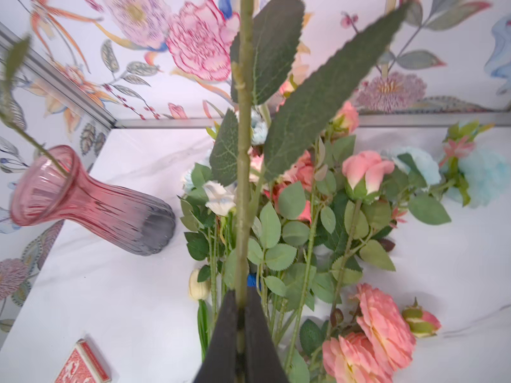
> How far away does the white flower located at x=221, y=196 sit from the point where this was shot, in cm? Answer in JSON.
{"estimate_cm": 30.2}
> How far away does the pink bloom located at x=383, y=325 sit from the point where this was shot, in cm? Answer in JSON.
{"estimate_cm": 21.0}
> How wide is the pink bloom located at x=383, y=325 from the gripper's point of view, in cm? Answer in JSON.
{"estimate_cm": 3.9}
